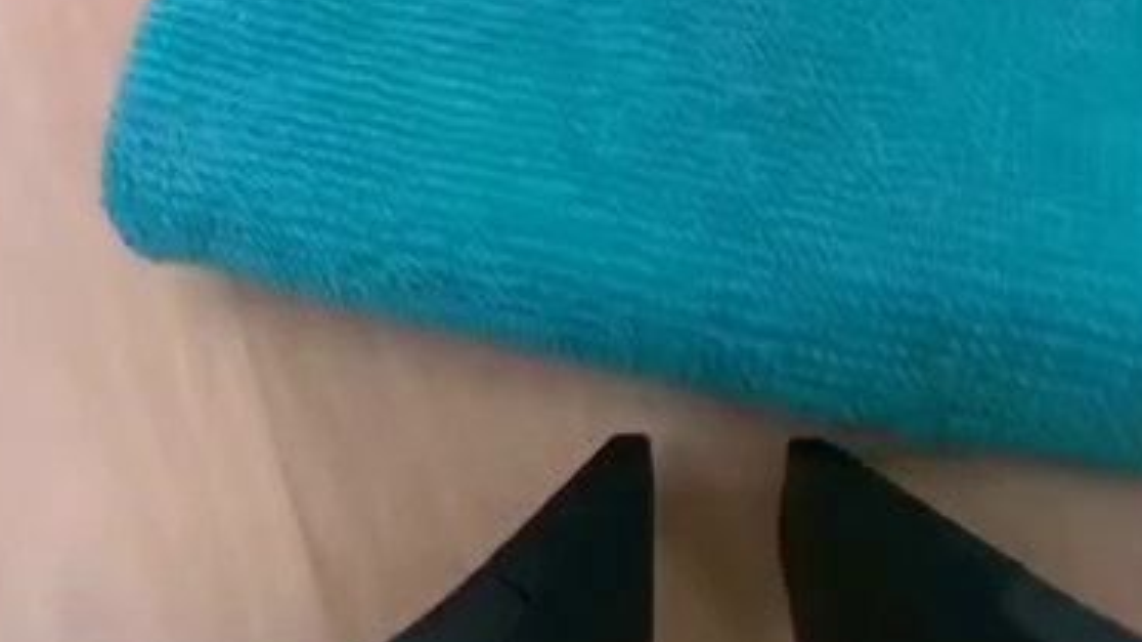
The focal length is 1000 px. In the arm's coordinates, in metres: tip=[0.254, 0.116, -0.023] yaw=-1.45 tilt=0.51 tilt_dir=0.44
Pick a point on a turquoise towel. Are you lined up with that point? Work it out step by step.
Turquoise towel: pixel (971, 96)
Going straight down, the gripper lands at: (744, 477)
Offset right in the image ≈ 0.024 m
Offset up in the image ≈ 0.037 m
Image right, in the arm's axes = (cos(yaw), sin(yaw)) = (cos(-1.45), sin(-1.45)) = (0.121, -0.993)
Image up, in the arm's axes = (-sin(yaw), cos(yaw)) = (0.993, 0.121)
Move = offset right × image right + offset up × image up = 0.024 × (0.121, -0.993) + 0.037 × (0.993, 0.121) = (0.040, -0.019) m
New position = tip + move = (0.254, 0.116) + (0.040, -0.019) = (0.294, 0.097) m
Length of the move = √(0.040² + (-0.019)²) = 0.044 m
Lined up (within 0.02 m)? 0.044 ≥ 0.02, so no
